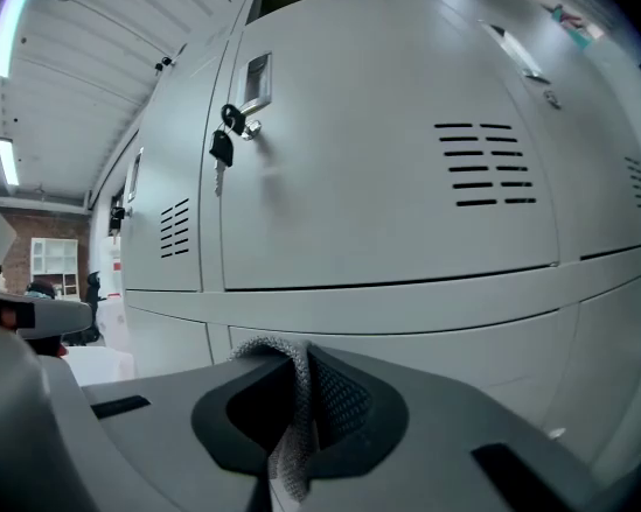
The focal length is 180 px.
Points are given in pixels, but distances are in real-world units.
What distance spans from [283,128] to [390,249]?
0.124 metres

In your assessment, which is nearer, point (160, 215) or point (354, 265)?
point (354, 265)

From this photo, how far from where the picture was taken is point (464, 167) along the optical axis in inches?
3.51

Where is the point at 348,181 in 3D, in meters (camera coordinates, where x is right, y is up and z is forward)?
(0.018, 0.048, 0.109)

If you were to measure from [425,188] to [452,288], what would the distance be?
6.2cm

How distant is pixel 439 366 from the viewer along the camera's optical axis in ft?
0.298

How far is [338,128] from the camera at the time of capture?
11.2 cm

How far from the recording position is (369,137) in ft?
0.347

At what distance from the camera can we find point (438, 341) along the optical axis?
92mm

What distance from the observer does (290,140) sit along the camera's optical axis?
12.2cm

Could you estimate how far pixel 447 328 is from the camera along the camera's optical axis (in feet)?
0.299

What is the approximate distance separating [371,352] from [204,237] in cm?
16.6

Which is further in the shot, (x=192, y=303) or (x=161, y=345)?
(x=161, y=345)

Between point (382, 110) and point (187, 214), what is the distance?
0.198 metres

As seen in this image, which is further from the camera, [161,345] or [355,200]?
[161,345]

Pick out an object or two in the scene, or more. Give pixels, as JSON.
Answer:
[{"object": "grey mesh cloth", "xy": [287, 447]}]

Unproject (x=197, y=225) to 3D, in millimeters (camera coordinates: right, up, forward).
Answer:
(-118, 30, 147)

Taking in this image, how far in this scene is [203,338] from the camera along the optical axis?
0.144 m
